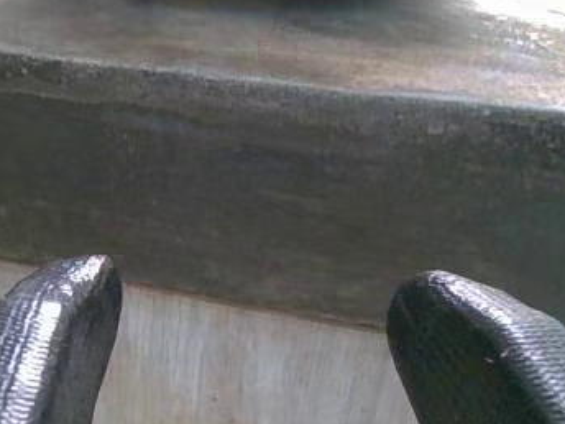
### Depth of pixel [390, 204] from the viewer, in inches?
around 7.4 in

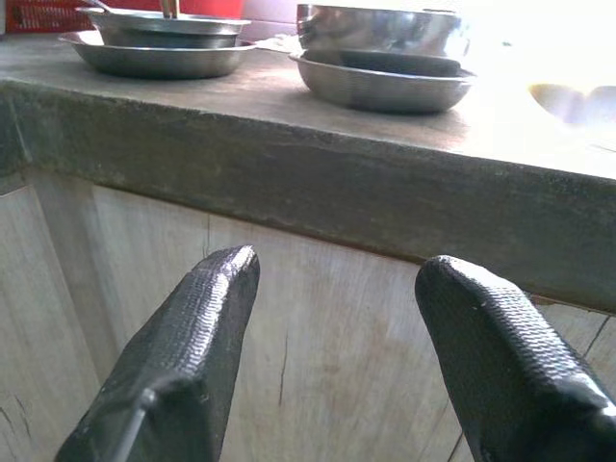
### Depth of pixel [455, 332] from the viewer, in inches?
around 3.2 in

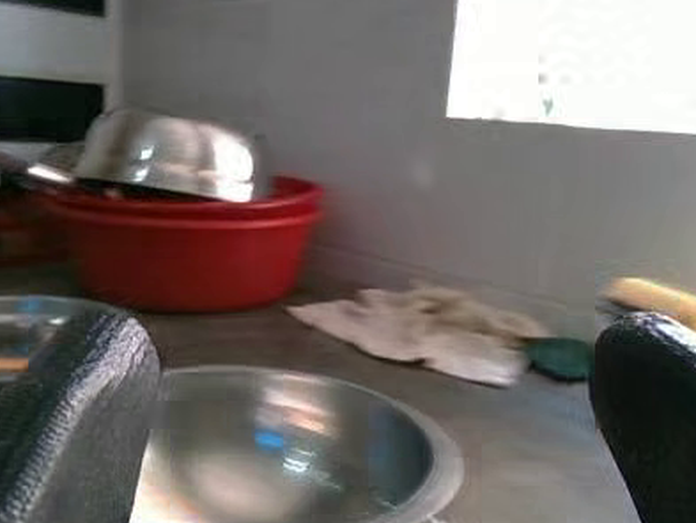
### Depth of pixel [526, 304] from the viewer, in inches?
around 27.2 in

